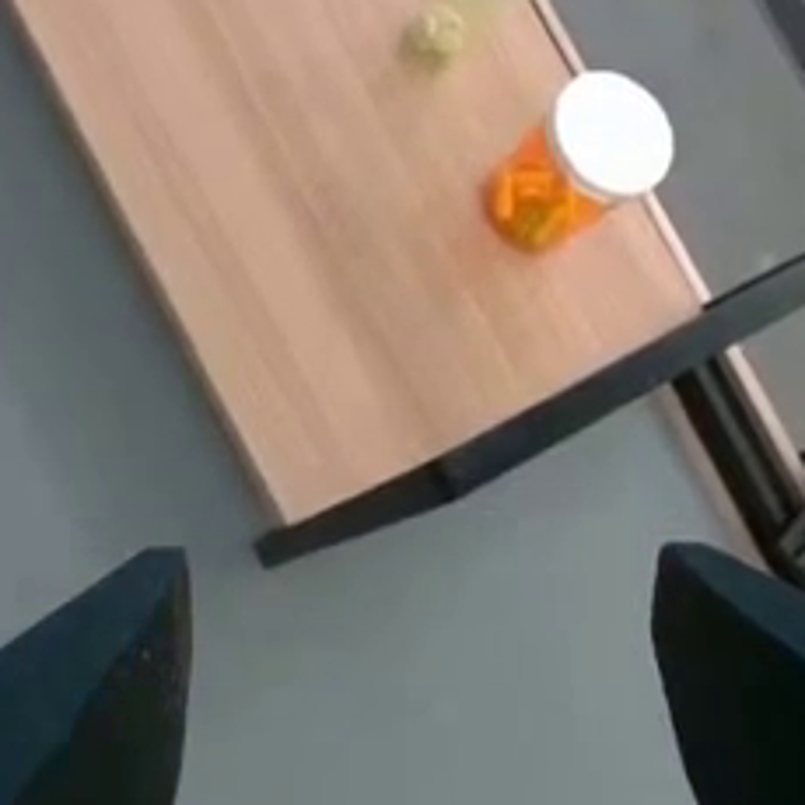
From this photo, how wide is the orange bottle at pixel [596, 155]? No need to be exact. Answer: 35 mm
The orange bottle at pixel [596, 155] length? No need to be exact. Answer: 73 mm
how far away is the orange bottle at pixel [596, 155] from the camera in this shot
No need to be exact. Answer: 377 mm
